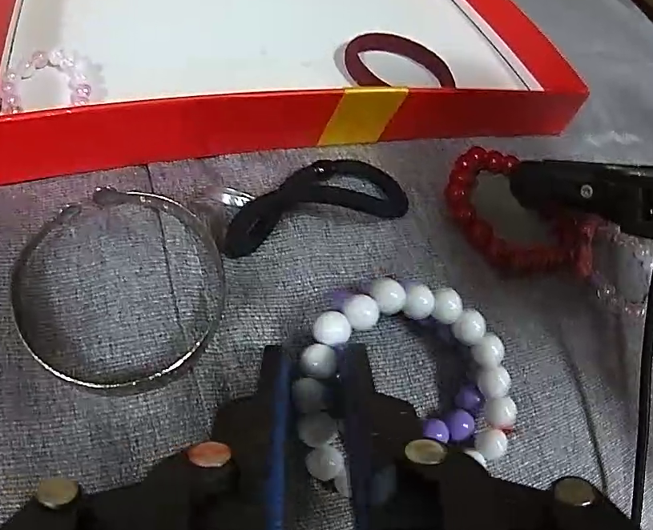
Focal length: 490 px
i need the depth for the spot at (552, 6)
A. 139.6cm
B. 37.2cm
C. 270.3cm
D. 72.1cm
B
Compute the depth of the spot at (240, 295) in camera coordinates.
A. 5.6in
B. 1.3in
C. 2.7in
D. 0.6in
A
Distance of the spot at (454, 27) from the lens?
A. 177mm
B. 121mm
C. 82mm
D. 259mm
D
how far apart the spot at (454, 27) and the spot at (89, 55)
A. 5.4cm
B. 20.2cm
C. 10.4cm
B
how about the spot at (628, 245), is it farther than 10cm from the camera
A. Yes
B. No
A
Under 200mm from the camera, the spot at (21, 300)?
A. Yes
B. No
A
